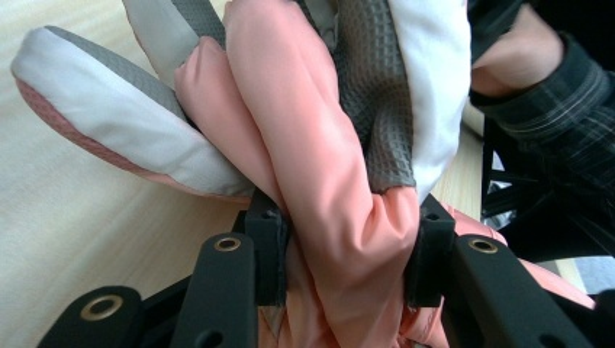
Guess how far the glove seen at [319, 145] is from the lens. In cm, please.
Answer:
Roughly 7.0 cm from the viewpoint.
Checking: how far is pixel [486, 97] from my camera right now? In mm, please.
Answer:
I'd estimate 232 mm.
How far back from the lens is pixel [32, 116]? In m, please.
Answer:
Looks like 0.129 m.
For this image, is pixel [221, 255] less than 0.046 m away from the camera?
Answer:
No.
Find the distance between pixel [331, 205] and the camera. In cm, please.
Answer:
7.0 cm.
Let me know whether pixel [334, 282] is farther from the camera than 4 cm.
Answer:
Yes.
